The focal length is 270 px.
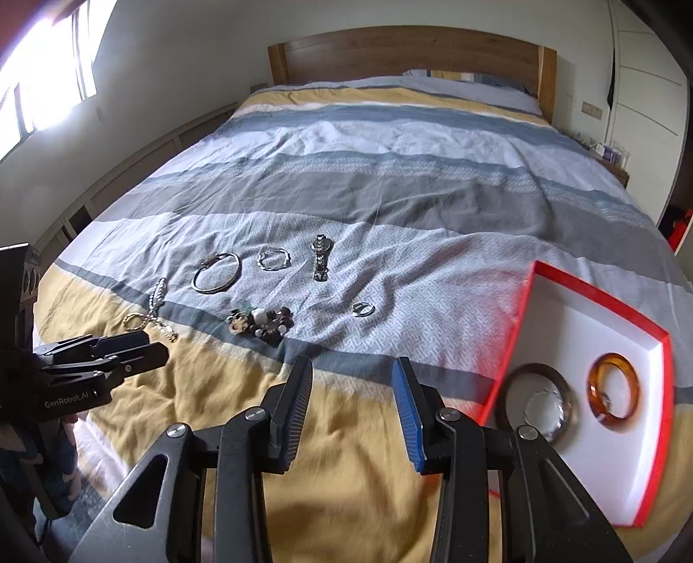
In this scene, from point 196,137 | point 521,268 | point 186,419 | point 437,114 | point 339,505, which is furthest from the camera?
point 196,137

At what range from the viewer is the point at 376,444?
6.61 inches

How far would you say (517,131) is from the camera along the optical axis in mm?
653

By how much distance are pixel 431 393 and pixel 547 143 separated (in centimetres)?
93.2

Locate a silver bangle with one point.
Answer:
(217, 273)

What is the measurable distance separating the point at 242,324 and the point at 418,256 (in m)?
0.195

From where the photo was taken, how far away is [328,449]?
0.555 ft

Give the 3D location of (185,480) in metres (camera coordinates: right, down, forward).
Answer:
(-0.045, 0.050, 0.048)

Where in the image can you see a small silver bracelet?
(274, 259)

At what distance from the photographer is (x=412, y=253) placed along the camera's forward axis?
28.2 cm

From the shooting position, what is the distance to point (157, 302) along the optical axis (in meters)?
0.281

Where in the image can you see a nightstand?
[616,173]

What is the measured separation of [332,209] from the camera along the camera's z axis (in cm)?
36.1

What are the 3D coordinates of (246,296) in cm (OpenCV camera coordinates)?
(-11.5, 0.2, 27.6)

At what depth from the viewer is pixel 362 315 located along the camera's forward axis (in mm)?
243

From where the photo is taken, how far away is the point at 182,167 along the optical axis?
68.7cm

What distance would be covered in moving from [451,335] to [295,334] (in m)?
0.137

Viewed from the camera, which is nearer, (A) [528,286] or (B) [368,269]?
(A) [528,286]

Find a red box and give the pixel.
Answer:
[607,312]

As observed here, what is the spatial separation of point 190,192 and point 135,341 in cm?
45.5

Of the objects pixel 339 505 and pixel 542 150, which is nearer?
pixel 339 505

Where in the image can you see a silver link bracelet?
[156, 297]

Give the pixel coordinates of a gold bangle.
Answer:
(135, 321)
